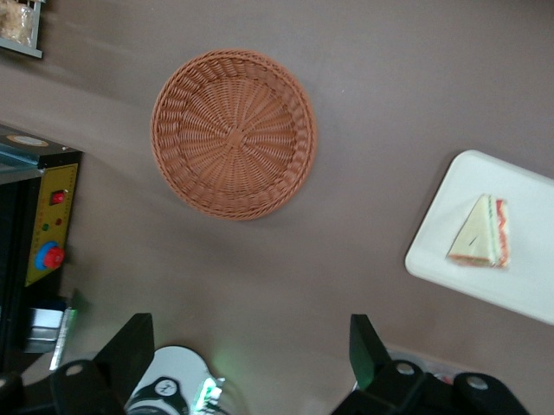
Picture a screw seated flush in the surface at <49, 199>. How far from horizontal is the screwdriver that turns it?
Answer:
2°
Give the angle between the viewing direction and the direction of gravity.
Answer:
14°
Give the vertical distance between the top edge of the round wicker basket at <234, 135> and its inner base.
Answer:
1.7 inches
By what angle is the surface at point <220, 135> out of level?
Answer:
2°
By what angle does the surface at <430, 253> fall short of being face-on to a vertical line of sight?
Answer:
1°
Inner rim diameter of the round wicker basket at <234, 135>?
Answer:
10.7 inches
